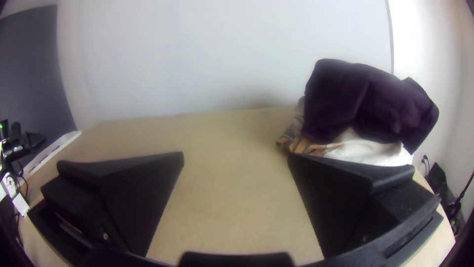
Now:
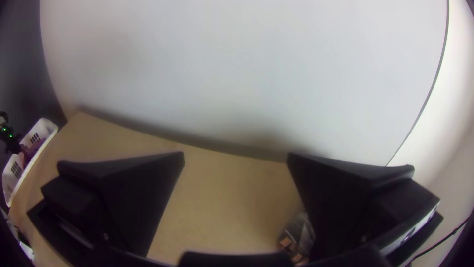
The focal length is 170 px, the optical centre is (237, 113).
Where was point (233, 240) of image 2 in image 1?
[232, 150]
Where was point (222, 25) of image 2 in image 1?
[208, 24]
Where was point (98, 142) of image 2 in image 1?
[121, 128]
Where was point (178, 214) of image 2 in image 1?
[184, 144]
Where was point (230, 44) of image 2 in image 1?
[216, 35]
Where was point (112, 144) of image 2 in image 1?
[133, 126]
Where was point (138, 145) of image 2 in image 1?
[155, 121]
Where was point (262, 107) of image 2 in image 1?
[250, 75]
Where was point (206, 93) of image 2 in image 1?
[206, 76]
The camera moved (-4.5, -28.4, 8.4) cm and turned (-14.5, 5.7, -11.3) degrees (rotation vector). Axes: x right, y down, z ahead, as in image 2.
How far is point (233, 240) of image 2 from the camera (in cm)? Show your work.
In image 1: (232, 150)
Lens distortion: too large to triangulate
Estimated depth ≈ 28.3 cm
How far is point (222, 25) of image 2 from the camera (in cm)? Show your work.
In image 1: (208, 24)
Lens distortion: too large to triangulate
Estimated depth ≈ 39.9 cm
